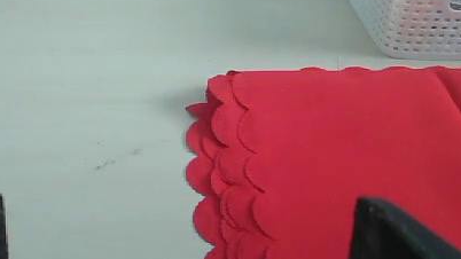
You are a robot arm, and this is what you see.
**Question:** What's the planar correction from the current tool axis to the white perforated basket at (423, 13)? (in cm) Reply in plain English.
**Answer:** Aligning the claw with the white perforated basket at (423, 13) in the end effector's frame takes 19.6 centimetres to the right and 3.4 centimetres down.

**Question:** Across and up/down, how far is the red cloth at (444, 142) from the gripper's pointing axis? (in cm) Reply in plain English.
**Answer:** To center the red cloth at (444, 142) on the tool axis, the gripper moves 17.8 centimetres to the right and 9.9 centimetres down.

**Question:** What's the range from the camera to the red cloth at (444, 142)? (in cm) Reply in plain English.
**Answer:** Looking through the camera, the red cloth at (444, 142) is about 38.4 centimetres away.

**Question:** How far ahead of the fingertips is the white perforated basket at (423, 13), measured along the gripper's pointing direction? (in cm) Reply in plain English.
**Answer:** The forward distance from the fingertips along the gripper's pointing direction to the white perforated basket at (423, 13) is 34.7 centimetres.

